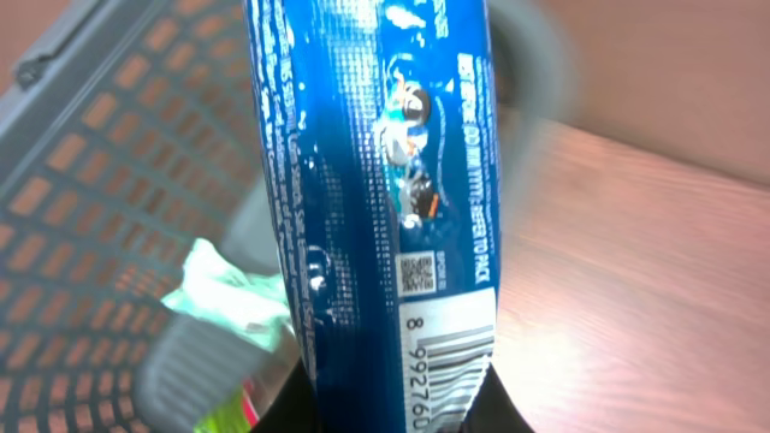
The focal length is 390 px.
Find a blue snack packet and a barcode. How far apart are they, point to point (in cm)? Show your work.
Blue snack packet: at (373, 70), depth ≈ 6.3 cm
Barcode: at (415, 264), depth ≈ 6.4 cm
Gap in the image plane ≈ 3.2 cm
Depth gap = 6.4 - 6.3 = 0.1 cm
Distance = sqrt(gap in the image plane^2 + depth gap^2) = sqrt(3.2^2 + 0.1^2) = 3.2 cm
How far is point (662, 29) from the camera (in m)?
0.353
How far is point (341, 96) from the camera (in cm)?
6.4
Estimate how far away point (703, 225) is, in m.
0.448
